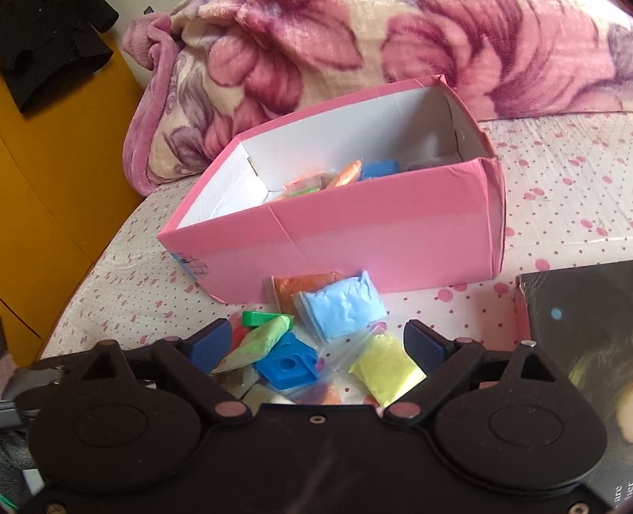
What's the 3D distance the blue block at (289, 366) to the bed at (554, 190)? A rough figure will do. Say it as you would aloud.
thirty centimetres
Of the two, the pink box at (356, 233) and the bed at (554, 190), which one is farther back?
the bed
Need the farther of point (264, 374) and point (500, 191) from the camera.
point (264, 374)
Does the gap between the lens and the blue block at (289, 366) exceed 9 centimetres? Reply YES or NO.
YES
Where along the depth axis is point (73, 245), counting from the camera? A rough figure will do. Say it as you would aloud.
eighty-nine centimetres
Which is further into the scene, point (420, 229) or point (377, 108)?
point (377, 108)
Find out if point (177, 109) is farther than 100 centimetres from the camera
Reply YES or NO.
NO
